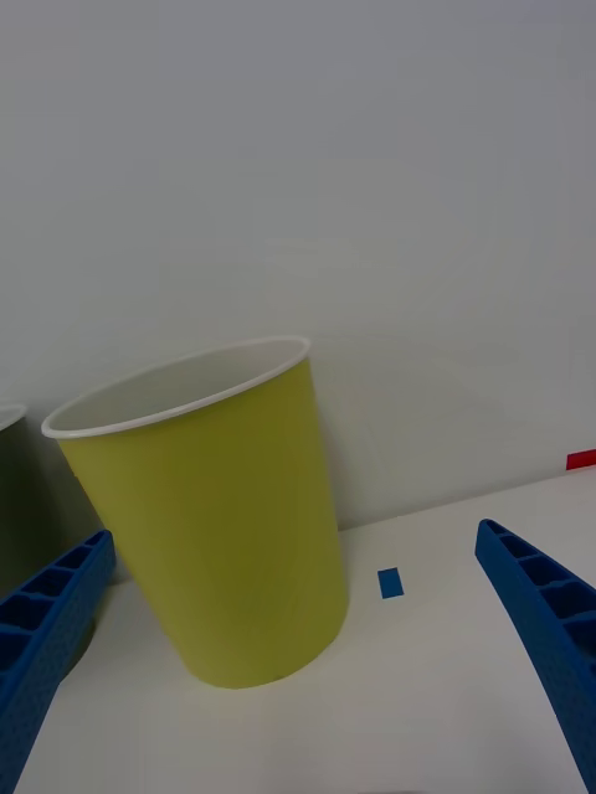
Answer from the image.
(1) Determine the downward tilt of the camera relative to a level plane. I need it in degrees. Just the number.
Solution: 16
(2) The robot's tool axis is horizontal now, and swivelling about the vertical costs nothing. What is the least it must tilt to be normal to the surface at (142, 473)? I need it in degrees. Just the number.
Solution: 9
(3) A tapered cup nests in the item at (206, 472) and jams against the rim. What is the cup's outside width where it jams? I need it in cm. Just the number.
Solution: 19
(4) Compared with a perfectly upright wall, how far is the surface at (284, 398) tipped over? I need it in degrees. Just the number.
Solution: 9
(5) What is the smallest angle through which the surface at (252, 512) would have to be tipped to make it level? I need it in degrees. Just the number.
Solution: 83
